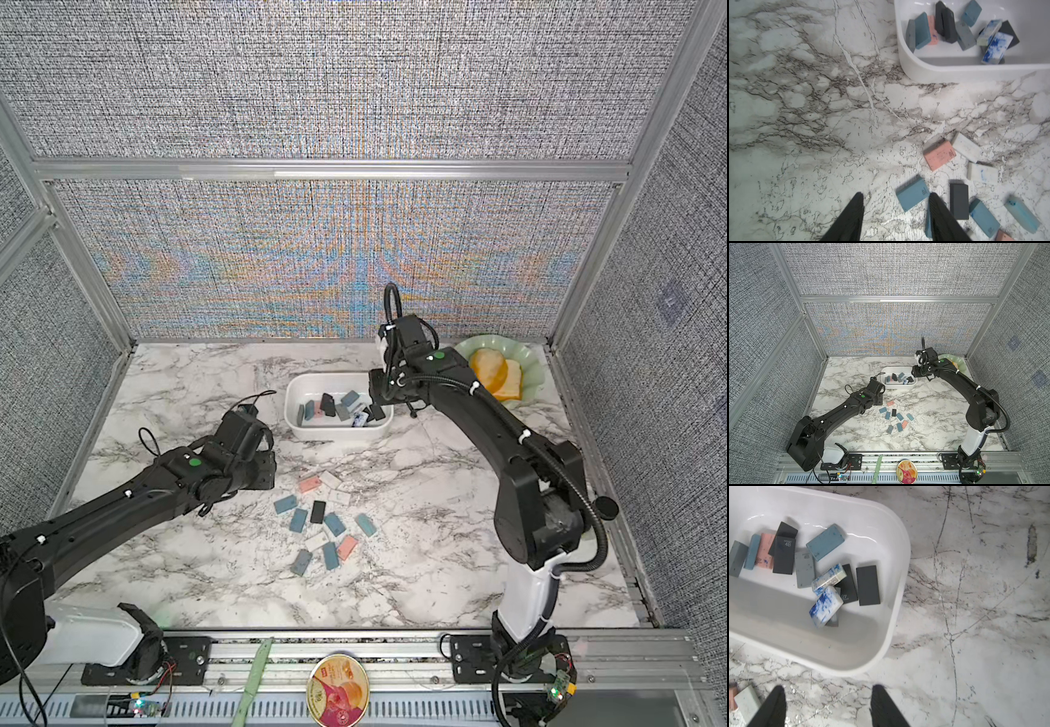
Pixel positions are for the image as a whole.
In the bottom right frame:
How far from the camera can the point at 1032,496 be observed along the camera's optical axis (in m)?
0.290

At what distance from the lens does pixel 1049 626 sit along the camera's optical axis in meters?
0.287

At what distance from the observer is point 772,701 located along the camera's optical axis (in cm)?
7.7

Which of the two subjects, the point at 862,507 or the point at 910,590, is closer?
the point at 862,507

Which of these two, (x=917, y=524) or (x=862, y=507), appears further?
(x=917, y=524)

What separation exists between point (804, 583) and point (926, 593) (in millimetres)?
151

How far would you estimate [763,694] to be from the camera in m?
0.252

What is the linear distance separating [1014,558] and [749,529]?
0.341m

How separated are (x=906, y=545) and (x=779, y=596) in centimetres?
17.2

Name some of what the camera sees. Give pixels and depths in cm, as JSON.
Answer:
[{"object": "dozen erasers", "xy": [805, 571], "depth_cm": 24.9}]

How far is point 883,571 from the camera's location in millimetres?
265

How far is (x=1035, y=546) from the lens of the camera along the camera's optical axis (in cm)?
28.9

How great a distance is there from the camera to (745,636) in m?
0.190

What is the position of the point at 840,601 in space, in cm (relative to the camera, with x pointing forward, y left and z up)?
(23.1, 5.6, 0.5)

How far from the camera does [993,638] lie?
281 mm

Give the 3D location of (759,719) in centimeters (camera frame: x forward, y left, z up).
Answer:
(6.8, 4.5, -3.7)

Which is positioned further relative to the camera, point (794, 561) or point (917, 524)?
point (917, 524)

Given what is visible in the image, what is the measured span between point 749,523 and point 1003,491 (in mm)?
331
